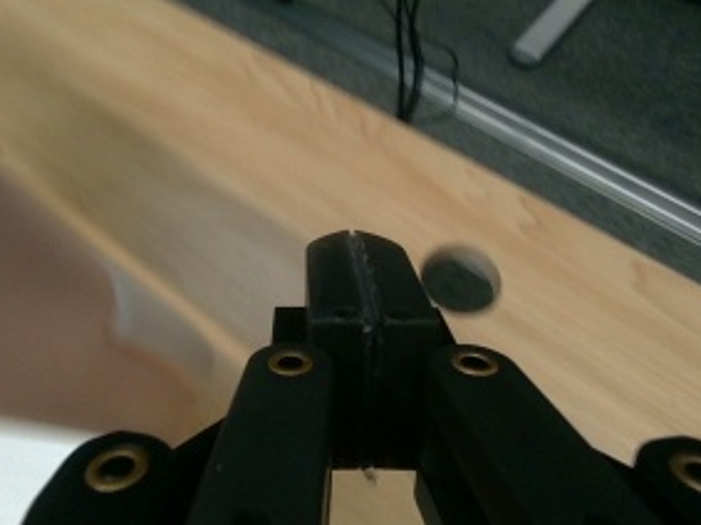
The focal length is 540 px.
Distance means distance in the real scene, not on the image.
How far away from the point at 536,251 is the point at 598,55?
1212 mm

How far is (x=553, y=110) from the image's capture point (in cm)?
125.3

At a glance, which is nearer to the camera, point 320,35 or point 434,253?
point 434,253

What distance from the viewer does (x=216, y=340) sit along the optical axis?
311 millimetres

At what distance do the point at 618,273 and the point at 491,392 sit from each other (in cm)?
32.0

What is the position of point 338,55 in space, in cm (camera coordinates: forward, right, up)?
(130.8, -3.2, 50.5)

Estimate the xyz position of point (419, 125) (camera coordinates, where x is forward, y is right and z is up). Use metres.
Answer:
(1.207, 0.150, 0.305)

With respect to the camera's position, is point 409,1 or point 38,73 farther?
point 409,1

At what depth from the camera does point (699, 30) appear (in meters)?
1.423

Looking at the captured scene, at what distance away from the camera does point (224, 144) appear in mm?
382

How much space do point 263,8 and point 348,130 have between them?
1157 millimetres

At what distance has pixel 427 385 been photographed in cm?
7.5

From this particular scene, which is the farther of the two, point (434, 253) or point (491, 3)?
point (491, 3)

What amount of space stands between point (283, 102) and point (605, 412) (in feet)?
0.965

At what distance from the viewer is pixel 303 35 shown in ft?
4.390

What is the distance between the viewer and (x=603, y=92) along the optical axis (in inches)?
50.86

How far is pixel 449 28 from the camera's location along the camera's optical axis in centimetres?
137.0

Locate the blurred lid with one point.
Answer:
(149,320)
